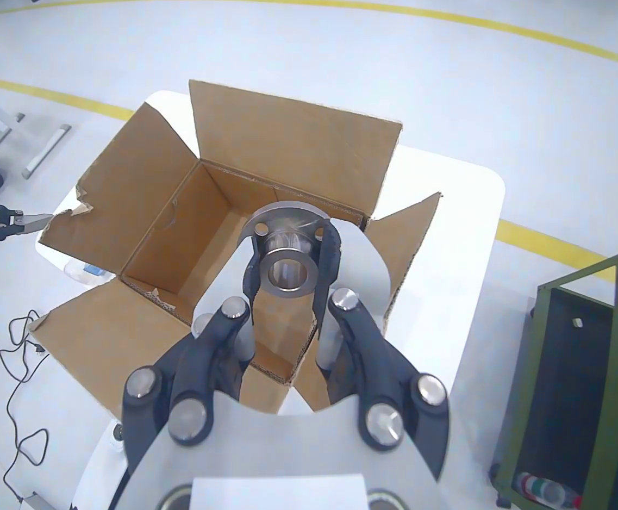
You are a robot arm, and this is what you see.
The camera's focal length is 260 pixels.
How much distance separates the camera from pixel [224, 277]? 0.102m
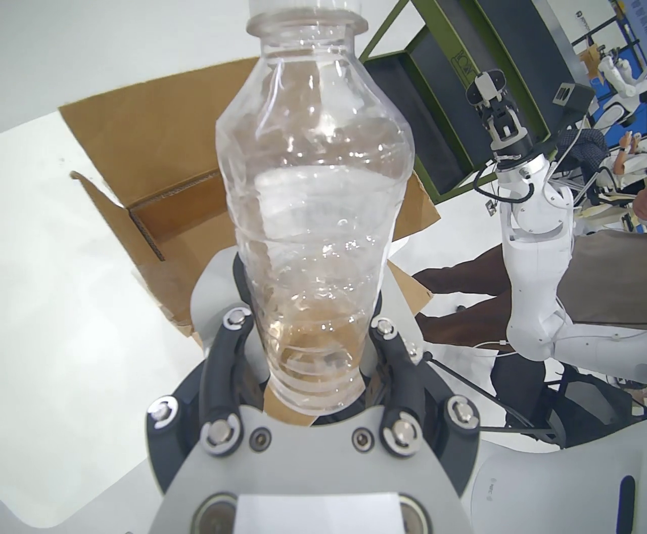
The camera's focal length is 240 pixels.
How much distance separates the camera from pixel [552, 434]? 1.044m
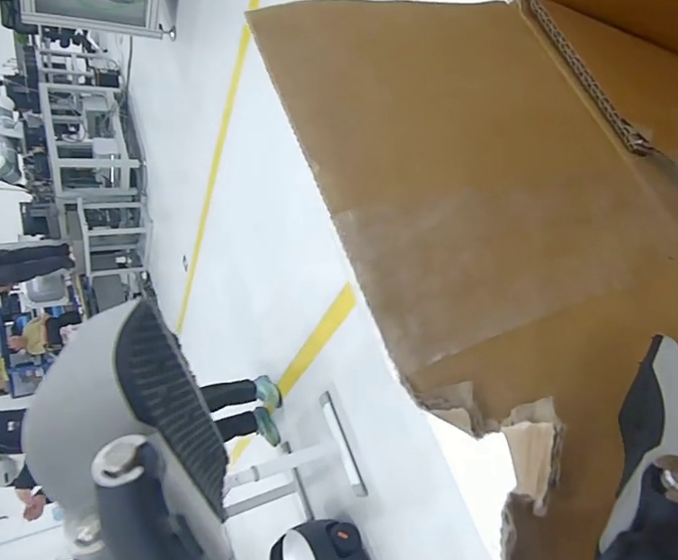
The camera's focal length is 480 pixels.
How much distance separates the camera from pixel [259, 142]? 2.352m
